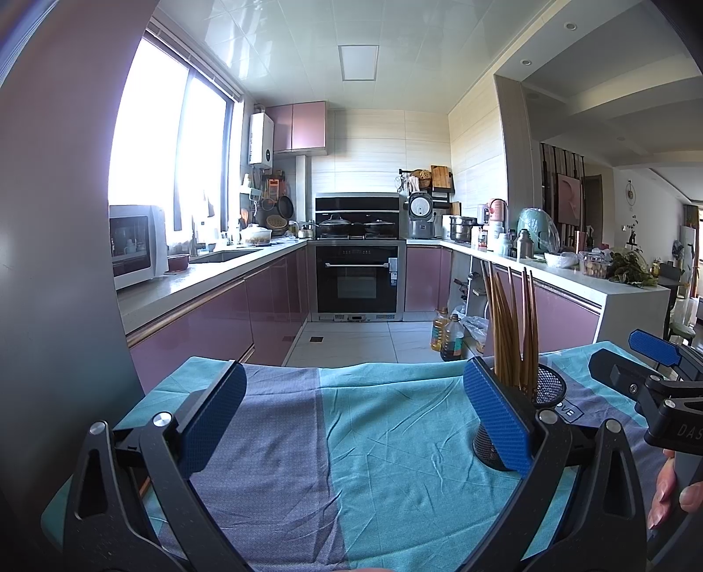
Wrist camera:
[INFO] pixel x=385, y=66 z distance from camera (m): 1.6
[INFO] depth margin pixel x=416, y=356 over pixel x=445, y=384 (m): 1.5
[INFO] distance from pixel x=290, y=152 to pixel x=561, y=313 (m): 2.7
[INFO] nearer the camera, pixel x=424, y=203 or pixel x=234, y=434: pixel x=234, y=434
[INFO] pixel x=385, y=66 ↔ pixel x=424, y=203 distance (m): 1.4
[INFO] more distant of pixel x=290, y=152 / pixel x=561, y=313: pixel x=290, y=152
